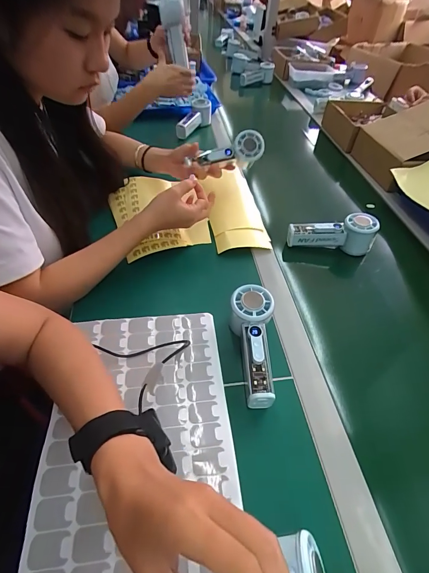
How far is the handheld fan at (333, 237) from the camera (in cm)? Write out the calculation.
Opposite edges: (289, 225), (375, 237)
Real size ~ 16.0 cm
Apparent size = sqrt((375 - 289)**2 + (237 - 225)**2) = 87 px
Focal length ~ 320 px
Distance = focal length * real size / apparent size = 320 * 16.0 / 87 = 58.9 cm
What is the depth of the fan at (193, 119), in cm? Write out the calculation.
Opposite edges: (208, 99), (179, 140)
Real size ~ 13.9 cm
Apparent size = sqrt((208 - 179)**2 + (140 - 99)**2) = 50 px
Distance = focal length * real size / apparent size = 320 * 13.9 / 50 = 89.0 cm
